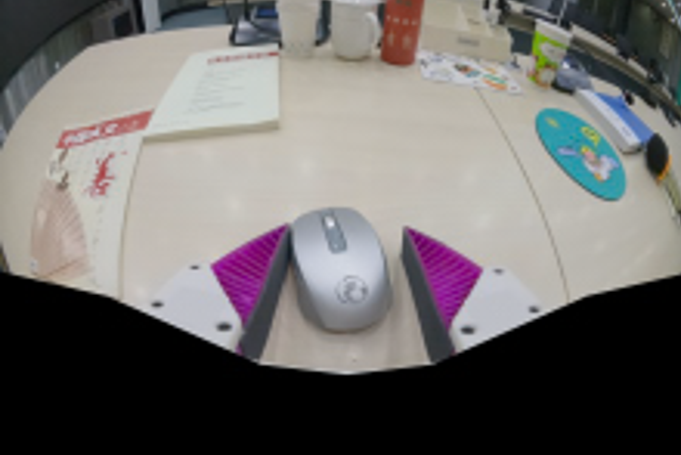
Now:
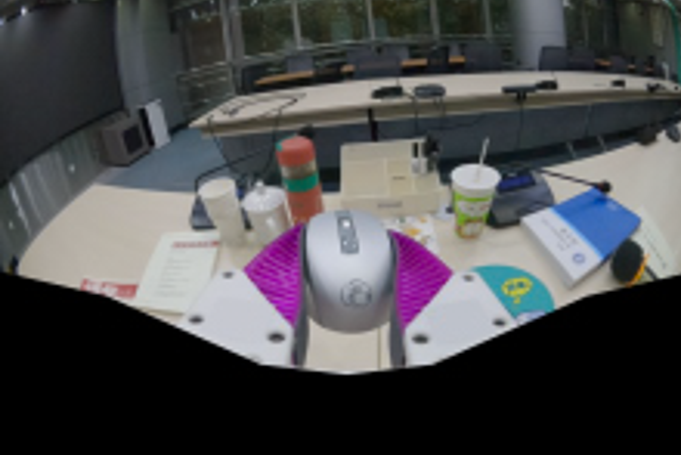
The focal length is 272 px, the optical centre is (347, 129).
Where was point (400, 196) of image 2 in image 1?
[478, 34]
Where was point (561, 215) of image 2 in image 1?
[603, 100]
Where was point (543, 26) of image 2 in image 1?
out of view
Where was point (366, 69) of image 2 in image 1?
out of view
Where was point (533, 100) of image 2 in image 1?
hidden
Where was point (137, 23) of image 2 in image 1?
out of view
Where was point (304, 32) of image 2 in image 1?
out of view
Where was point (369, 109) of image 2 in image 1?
out of view
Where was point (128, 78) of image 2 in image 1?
out of view
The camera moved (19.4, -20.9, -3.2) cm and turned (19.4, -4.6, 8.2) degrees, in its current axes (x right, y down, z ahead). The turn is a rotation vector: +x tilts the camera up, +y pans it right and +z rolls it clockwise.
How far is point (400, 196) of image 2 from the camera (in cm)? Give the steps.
Same point in image 1: (478, 34)
Lens distortion: too large to triangulate
Depth by eye: about 56.3 cm
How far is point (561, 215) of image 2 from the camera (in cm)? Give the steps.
Same point in image 1: (603, 100)
Lens distortion: too large to triangulate
Depth by eye: about 41.2 cm
